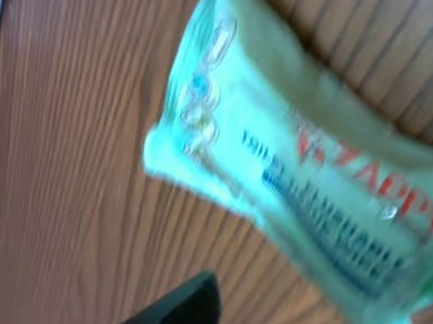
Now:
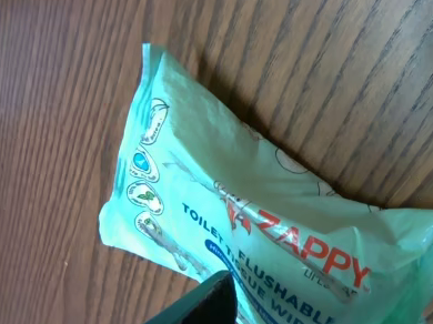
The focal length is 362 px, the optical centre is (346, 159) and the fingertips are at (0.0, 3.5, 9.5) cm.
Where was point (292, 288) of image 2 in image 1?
[364, 225]
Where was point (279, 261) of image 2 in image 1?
[351, 197]
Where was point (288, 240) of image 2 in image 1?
[365, 176]
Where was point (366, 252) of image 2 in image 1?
out of view
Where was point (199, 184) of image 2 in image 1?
[267, 111]
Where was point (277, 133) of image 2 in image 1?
[337, 65]
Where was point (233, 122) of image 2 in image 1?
[298, 49]
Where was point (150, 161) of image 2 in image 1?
[210, 84]
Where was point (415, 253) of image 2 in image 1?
out of view
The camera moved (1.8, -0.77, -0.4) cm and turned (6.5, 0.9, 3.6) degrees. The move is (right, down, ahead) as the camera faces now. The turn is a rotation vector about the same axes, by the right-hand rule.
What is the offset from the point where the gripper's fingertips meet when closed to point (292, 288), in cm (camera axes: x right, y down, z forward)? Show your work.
Same point in image 1: (364, 225)
Lens distortion: small
With the camera's turn undone = (364, 225) rotated by (-6.5, -0.9, -3.6) degrees = (364, 267)
Shift in x = 364 − 292 = 72 px
Pixels from centre = 364 − 346 = 18 px
Depth = (focal length × move right − pixels from centre × move ahead) ÷ shift = (362 × 1.8 − 18 × (-0.4)) ÷ 72 = (651.6 − (-7.2)) ÷ 72 = 658.8 ÷ 72 = 9.1 cm
Right of the camera = (x − centre x) × depth ÷ focal length = (292 − 346) × 9.1 ÷ 362 = -1.4 cm
Down from the camera = (y − centre y) × depth ÷ focal length = (288 − 159) × 9.1 ÷ 362 = 3.2 cm
From the fingertips = (right, down, depth) − fingertips = (-1.4, 3.2, 9.1) − (0.0, 3.5, 9.5) = (-1.4, -0.3, -0.4) cm
Would closing now pinch that exact spot? yes
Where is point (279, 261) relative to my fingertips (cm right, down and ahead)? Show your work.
Same point in image 1: (351, 197)
Lens distortion: small
With the camera's turn undone = (351, 197) rotated by (-6.5, -0.9, -3.6) degrees = (349, 239)
Shift in x = 349 − 279 = 70 px
Pixels from centre = 349 − 346 = 3 px
Depth = (focal length × move right − pixels from centre × move ahead) ÷ shift = (362 × 1.8 − 3 × (-0.4)) ÷ 70 = (651.6 − (-1.2)) ÷ 70 = 652.8 ÷ 70 = 9.3 cm
Right of the camera = (x − centre x) × depth ÷ focal length = (279 − 346) × 9.3 ÷ 362 = -1.7 cm
Down from the camera = (y − centre y) × depth ÷ focal length = (261 − 159) × 9.3 ÷ 362 = 2.6 cm
From the fingertips = (right, down, depth) − fingertips = (-1.7, 2.6, 9.3) − (0.0, 3.5, 9.5) = (-1.7, -0.9, -0.2) cm
Would closing now pinch that exact spot? yes
